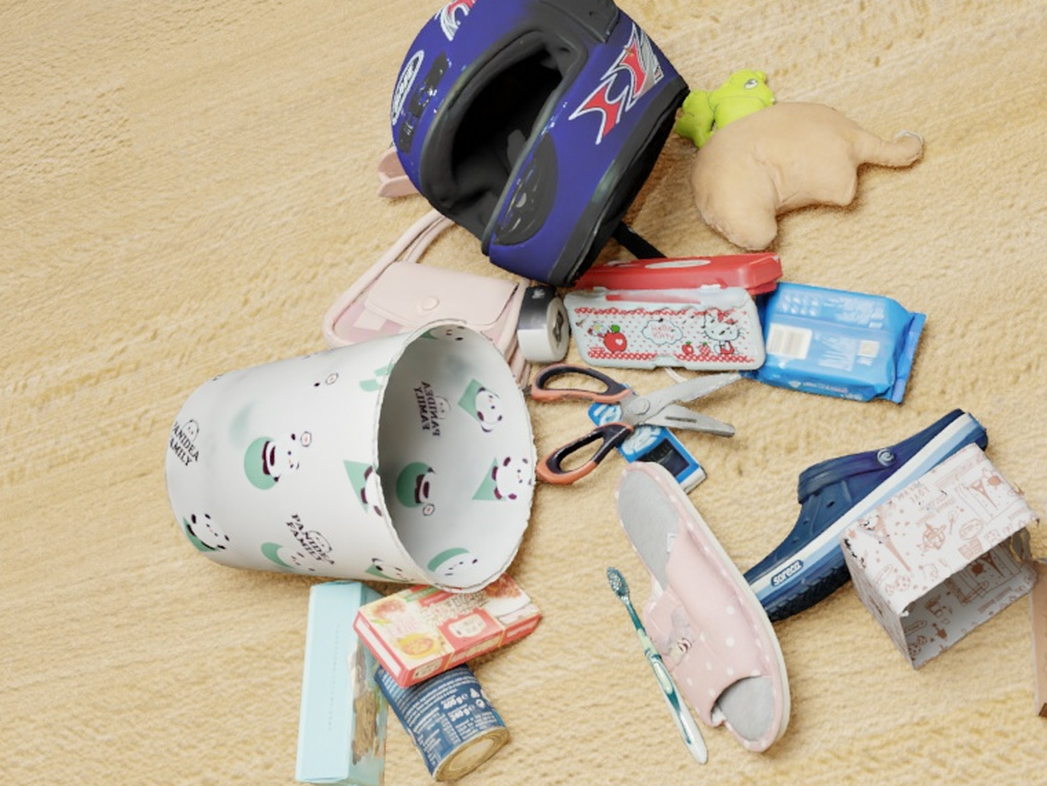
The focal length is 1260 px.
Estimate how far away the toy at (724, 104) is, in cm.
128.5
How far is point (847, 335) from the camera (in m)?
1.12
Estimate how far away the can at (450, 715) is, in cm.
108.7
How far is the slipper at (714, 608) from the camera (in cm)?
105.9
